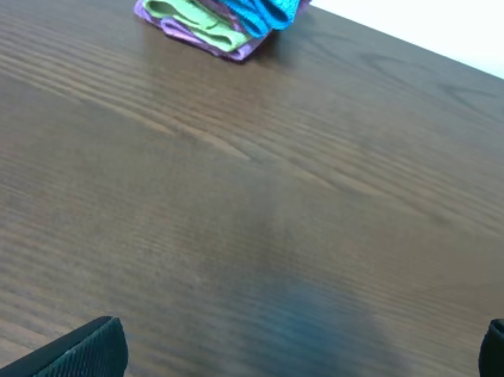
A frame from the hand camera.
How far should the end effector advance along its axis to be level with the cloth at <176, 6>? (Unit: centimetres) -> approximately 33.1 centimeters
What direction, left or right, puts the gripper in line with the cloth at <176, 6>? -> left
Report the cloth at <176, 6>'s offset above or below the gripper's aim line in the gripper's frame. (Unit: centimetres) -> up 7.8 centimeters
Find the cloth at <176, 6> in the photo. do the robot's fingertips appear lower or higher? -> lower
